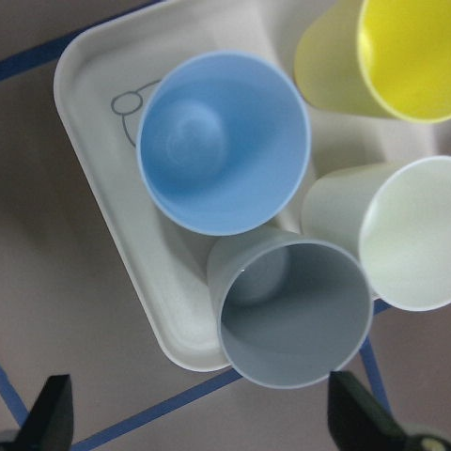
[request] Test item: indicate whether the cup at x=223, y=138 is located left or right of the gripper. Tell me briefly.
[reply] Right, no doubt.
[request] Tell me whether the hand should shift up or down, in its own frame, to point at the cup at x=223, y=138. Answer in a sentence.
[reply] The gripper should go up.
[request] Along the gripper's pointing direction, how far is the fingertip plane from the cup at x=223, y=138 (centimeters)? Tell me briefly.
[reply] About 9.4 cm.
